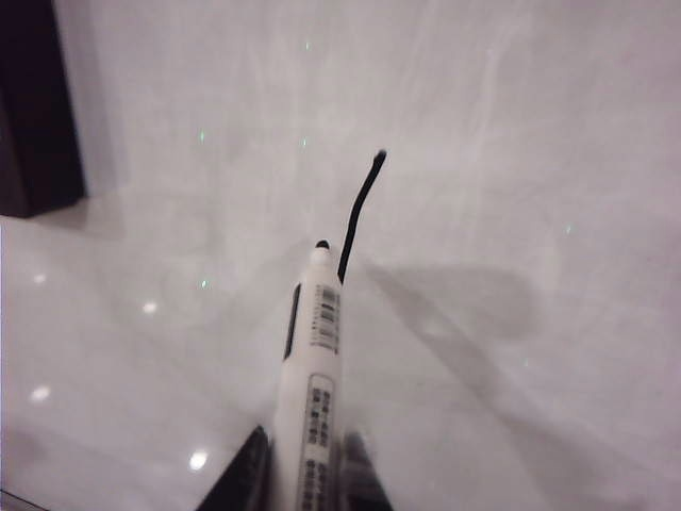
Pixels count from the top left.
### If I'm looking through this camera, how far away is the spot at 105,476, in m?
0.280 metres

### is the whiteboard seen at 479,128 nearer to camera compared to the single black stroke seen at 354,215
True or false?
true

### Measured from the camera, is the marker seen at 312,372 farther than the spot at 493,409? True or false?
false

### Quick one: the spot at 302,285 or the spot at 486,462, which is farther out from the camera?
the spot at 486,462

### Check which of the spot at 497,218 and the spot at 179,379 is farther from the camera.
the spot at 179,379

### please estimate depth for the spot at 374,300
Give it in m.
0.183 metres

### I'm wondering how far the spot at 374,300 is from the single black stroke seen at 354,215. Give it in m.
0.034 metres

